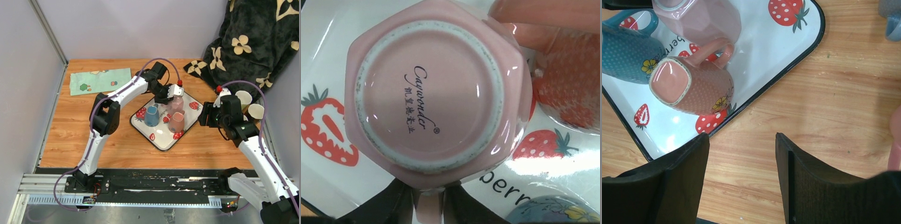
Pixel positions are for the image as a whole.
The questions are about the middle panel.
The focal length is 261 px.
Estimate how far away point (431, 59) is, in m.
0.085
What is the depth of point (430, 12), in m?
0.082
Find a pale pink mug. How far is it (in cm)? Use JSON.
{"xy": [428, 92], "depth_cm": 8.7}
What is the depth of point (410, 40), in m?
0.084
